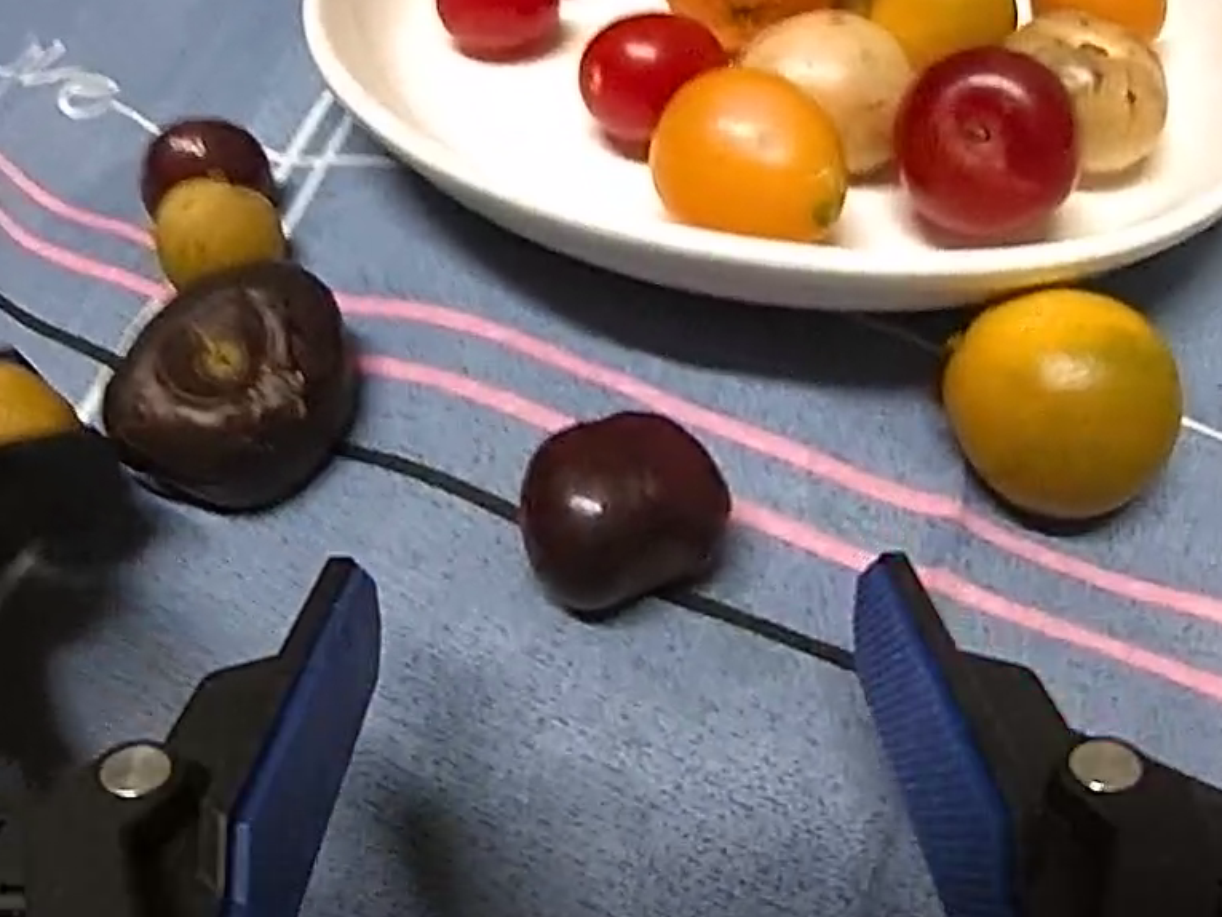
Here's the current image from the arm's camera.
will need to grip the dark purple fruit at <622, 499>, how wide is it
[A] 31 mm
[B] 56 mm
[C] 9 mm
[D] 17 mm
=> A
